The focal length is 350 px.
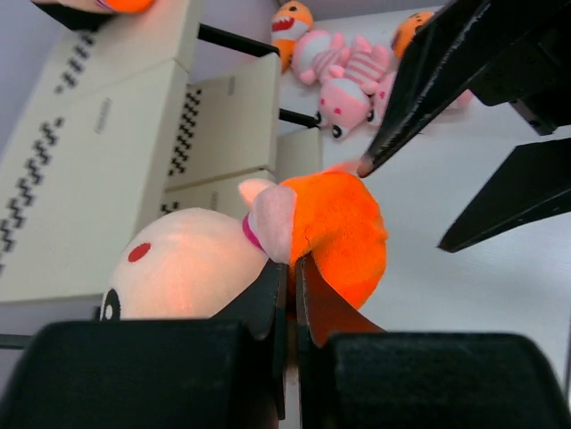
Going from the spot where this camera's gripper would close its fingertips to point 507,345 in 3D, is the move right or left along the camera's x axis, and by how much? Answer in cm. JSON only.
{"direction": "right", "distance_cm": 1.9}

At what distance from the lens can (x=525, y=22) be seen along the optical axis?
0.402 feet

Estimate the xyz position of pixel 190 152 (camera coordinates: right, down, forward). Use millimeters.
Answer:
(-170, -107, 596)

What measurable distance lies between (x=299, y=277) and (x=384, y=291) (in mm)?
520

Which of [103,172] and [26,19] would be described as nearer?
[103,172]

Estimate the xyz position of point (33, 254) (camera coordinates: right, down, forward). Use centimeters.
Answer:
(-22.9, 3.5, 30.7)

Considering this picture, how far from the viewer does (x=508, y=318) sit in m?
0.502

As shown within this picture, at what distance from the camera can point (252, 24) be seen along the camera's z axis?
901mm

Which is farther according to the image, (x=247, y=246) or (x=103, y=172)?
(x=103, y=172)

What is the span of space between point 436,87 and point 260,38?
90.5 centimetres

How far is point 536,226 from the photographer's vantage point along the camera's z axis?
0.534 m

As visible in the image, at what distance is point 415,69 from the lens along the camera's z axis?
0.560 feet

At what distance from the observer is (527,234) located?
1.757 ft

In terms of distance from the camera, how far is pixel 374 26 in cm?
85.6

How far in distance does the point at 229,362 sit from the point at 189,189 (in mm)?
548

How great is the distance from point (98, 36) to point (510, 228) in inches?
20.05

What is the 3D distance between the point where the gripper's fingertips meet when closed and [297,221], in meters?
0.022

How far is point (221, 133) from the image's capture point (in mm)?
578

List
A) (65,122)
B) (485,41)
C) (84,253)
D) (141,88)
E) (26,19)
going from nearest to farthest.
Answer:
1. (485,41)
2. (84,253)
3. (141,88)
4. (65,122)
5. (26,19)

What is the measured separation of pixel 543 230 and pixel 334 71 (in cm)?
49.3

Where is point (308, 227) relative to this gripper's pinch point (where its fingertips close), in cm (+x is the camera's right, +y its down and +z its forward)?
(0.6, -1.4, -1.3)

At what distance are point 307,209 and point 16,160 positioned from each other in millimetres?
410

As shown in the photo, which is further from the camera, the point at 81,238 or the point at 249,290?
the point at 81,238

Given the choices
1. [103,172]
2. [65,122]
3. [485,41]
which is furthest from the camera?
[65,122]

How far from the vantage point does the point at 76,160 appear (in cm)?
34.5

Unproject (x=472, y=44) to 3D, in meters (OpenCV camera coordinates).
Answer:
(0.071, -0.066, 0.134)

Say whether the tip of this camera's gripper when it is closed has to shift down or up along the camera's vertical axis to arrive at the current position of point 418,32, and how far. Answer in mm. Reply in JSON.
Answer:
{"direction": "up", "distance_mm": 111}
